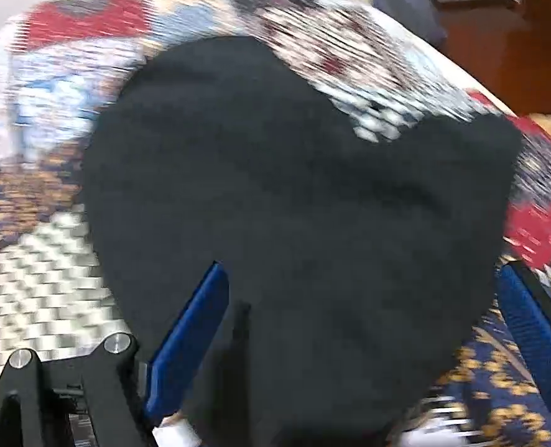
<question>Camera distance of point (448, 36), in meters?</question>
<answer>It's about 1.348 m away.</answer>
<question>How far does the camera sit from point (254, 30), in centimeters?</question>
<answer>It's 50.7 cm away.</answer>
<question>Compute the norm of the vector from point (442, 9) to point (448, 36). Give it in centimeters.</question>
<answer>40.9 cm</answer>
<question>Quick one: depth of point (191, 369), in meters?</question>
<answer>It's 0.092 m away.</answer>
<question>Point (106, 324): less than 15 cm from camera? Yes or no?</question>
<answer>no</answer>
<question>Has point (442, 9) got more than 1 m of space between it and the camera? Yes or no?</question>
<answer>yes</answer>
